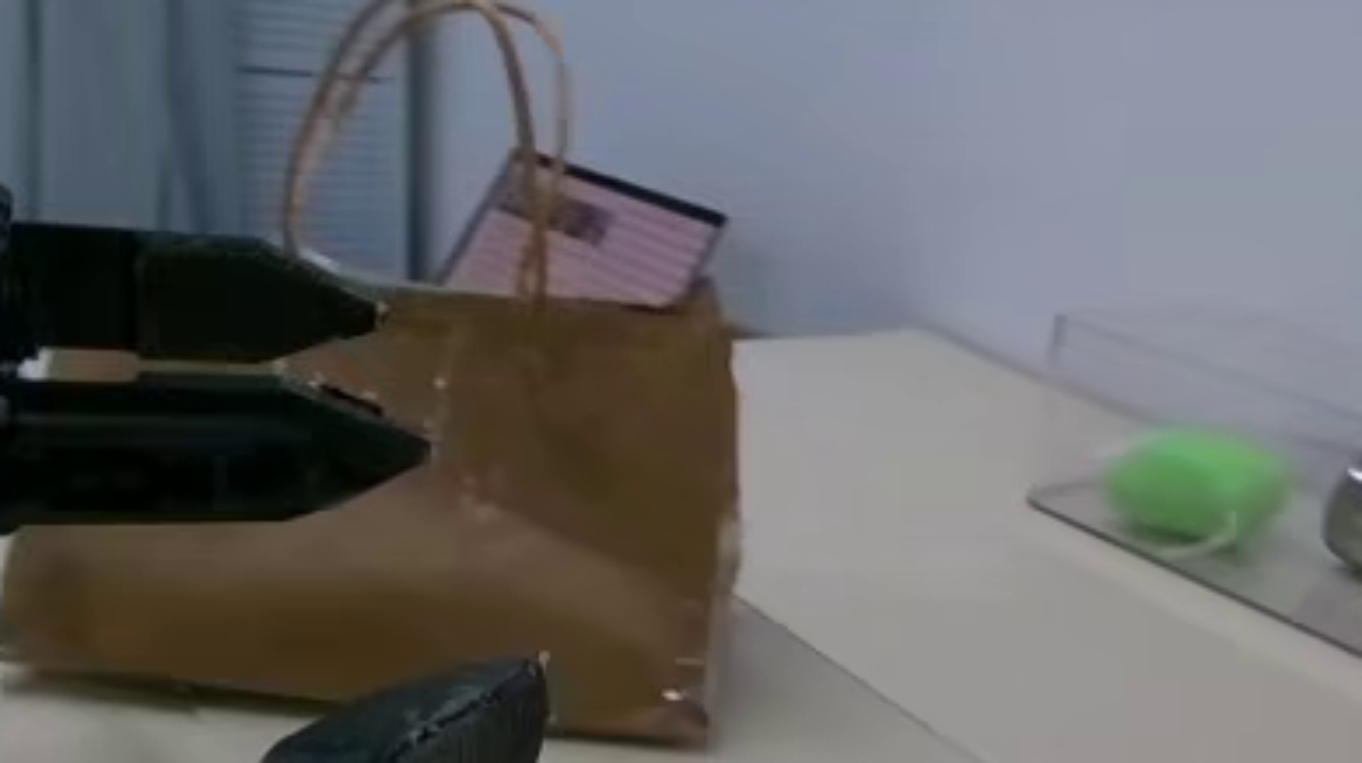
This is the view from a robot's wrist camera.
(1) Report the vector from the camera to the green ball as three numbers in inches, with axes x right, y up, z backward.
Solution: (5.7, 1.5, -24.8)
